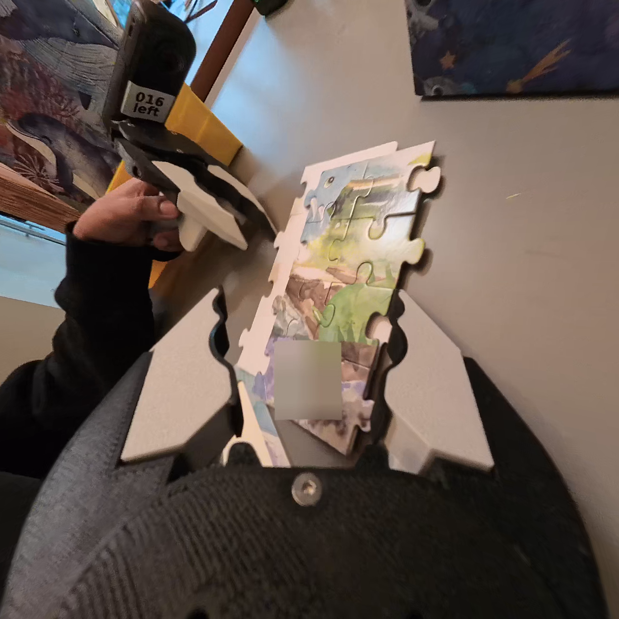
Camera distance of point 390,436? 72 mm
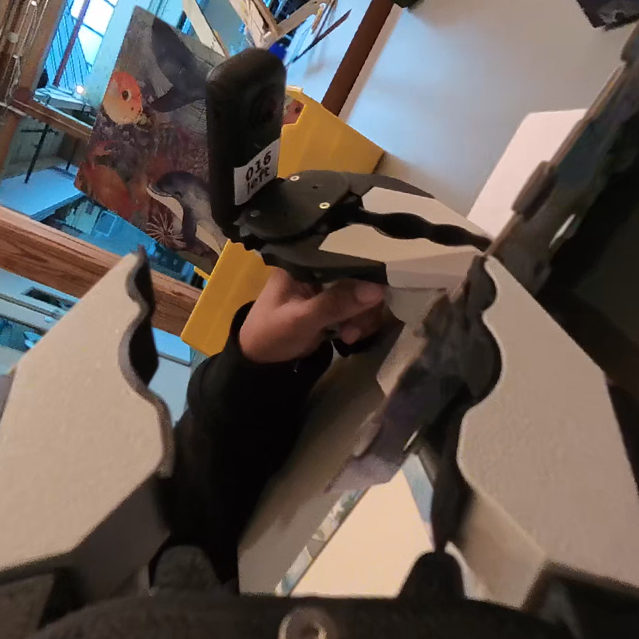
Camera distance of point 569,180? 157 mm
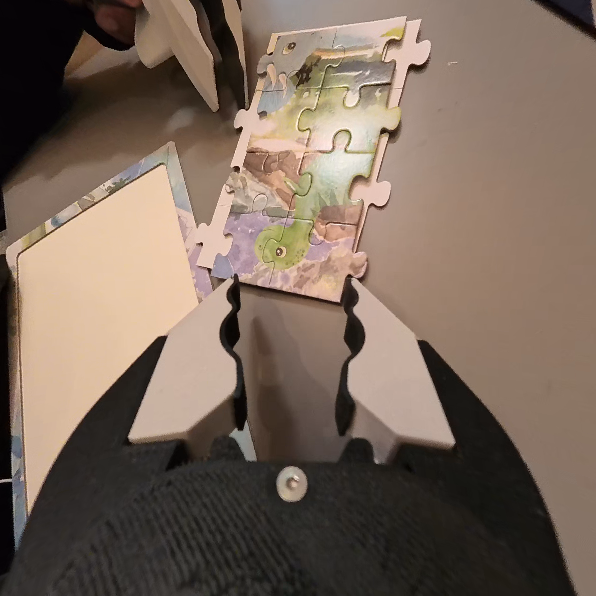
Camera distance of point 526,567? 43 mm
